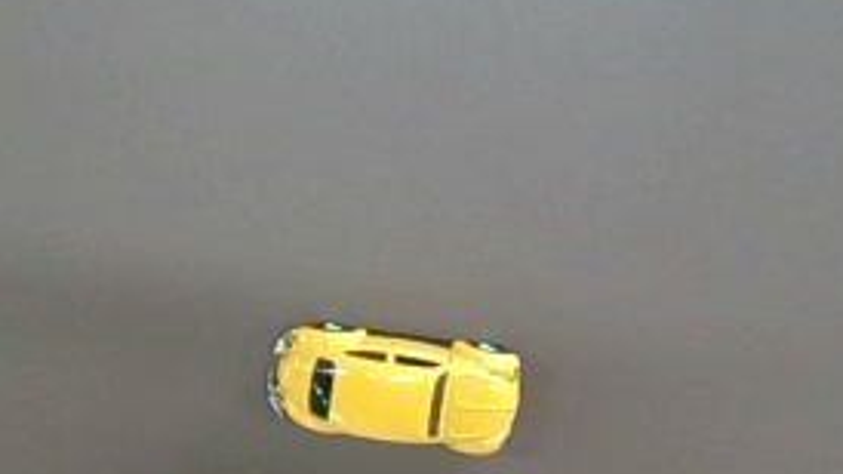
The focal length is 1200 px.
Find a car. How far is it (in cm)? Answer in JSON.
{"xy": [395, 392], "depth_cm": 50.5}
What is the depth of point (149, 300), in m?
0.531
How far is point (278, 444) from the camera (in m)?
0.547
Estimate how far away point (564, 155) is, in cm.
51.5
